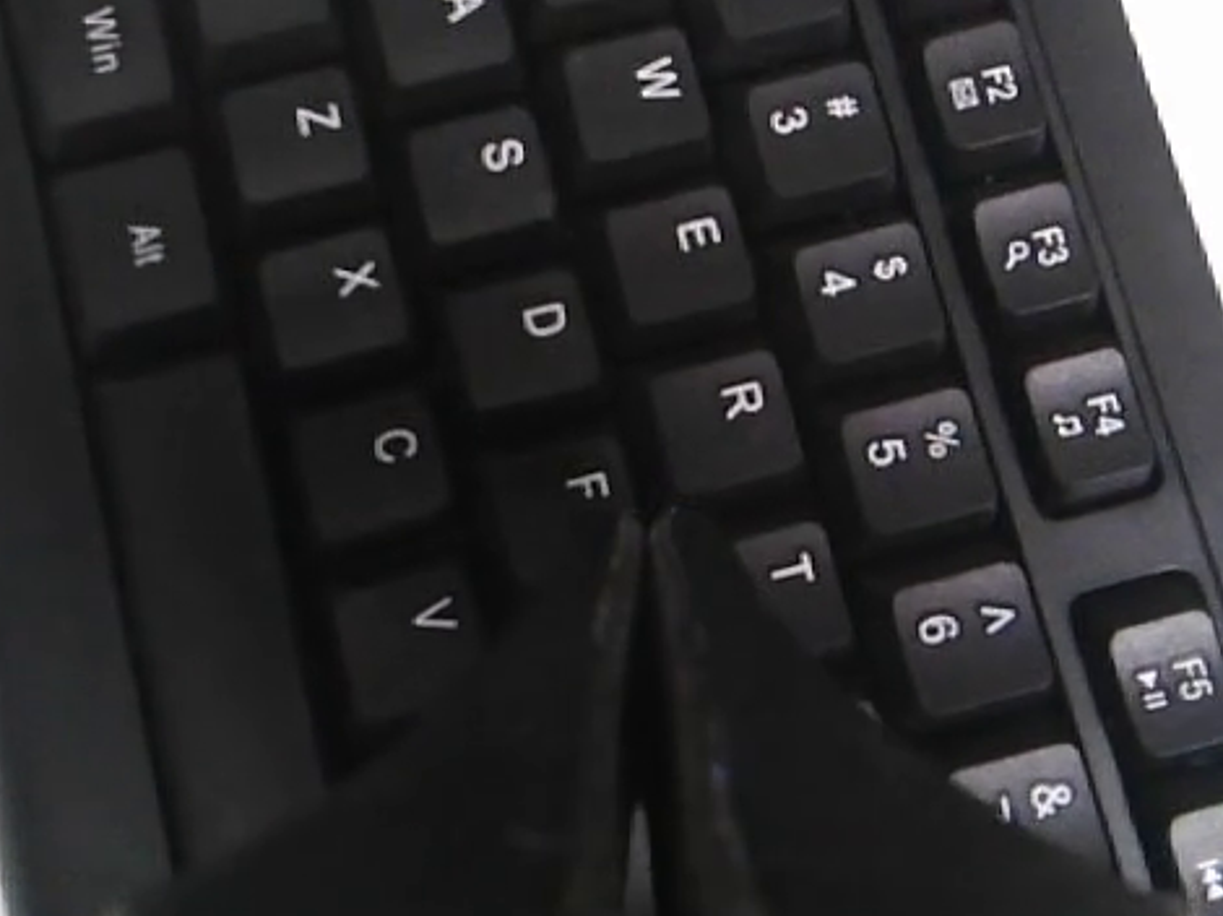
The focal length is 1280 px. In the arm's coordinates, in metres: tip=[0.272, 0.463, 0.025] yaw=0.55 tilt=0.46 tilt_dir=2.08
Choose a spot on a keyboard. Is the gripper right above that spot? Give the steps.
Keyboard: at (454, 152)
Spot straight below the gripper: (636, 647)
Error right in the image ≈ -0.021 m
Error up in the image ≈ 0.053 m
Image right, in the arm's axes = (cos(yaw), sin(yaw)) = (cos(0.55), sin(0.55)) = (0.853, 0.523)
Image up, in the arm's axes = (-sin(yaw), cos(yaw)) = (-0.523, 0.853)
Move = error right * image right + error up * image up = -0.021 * (0.853, 0.523) + 0.053 * (-0.523, 0.853) = (-0.046, 0.034) m
Target = tip + move = (0.272, 0.463) + (-0.046, 0.034) = (0.226, 0.497) m
Distance to move = sqrt((-0.046)^2 + 0.034^2) = 0.057 m
Lined up (within 0.02 m)? 0.057 >= 0.02, so no
